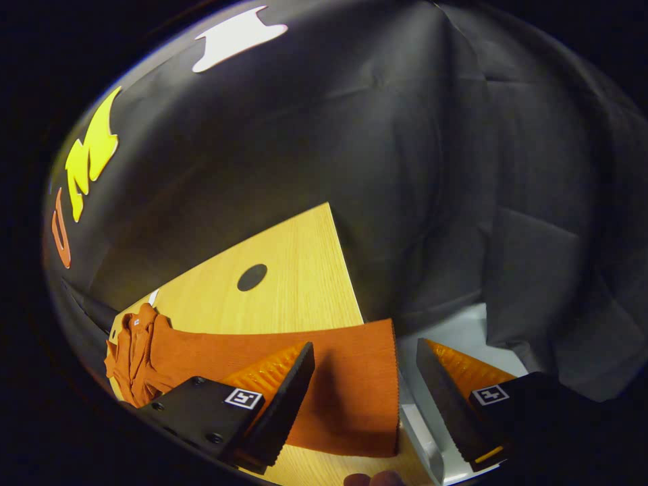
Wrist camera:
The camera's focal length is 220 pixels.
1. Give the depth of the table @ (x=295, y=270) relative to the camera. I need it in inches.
11.3
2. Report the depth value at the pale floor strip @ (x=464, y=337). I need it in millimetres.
638
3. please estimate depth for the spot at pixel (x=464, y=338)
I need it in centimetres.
63.4
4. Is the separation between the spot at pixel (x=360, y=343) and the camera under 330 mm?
yes
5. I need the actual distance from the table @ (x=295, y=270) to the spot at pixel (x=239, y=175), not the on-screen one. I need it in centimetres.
24.0
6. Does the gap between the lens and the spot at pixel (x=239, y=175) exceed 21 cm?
yes
